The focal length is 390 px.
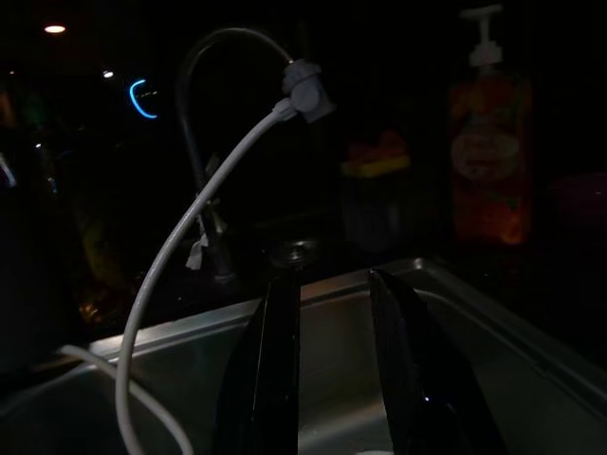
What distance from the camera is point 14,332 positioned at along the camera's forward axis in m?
0.384

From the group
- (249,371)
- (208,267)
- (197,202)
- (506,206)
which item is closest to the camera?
(249,371)

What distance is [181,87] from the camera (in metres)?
0.423

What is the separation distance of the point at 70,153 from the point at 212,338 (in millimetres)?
267

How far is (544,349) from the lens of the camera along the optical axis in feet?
1.026

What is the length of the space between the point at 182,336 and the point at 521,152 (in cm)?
43.4

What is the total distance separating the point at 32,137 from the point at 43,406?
0.936 ft

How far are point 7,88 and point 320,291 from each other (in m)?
0.441

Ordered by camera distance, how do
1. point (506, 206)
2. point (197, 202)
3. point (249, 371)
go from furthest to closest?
point (506, 206)
point (197, 202)
point (249, 371)

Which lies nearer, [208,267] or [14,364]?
[14,364]

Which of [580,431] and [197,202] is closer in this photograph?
[580,431]

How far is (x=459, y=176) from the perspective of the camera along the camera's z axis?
455 millimetres

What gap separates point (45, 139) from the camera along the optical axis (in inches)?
16.31

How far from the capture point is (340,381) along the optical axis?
1.573 feet

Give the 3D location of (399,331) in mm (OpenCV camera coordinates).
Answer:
(20, 23, 80)

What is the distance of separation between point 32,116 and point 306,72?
0.304m

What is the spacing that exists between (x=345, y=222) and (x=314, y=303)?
5.05 inches

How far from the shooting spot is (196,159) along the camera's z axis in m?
0.455

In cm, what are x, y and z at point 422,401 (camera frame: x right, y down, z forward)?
(2.0, 3.1, 6.5)

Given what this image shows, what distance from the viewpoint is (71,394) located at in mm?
409

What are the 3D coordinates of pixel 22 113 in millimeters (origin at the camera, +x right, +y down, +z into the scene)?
(-308, -118, 411)

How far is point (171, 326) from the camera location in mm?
445
